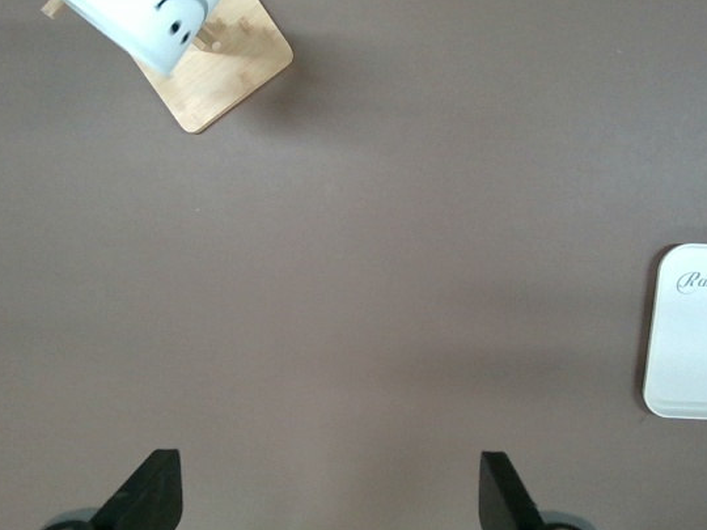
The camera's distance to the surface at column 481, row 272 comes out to 625 millimeters.
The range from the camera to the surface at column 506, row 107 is 602 millimeters.
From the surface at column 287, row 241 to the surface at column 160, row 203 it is 165 millimeters.
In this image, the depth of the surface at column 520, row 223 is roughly 616 millimeters.
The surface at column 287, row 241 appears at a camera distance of 635 millimeters.
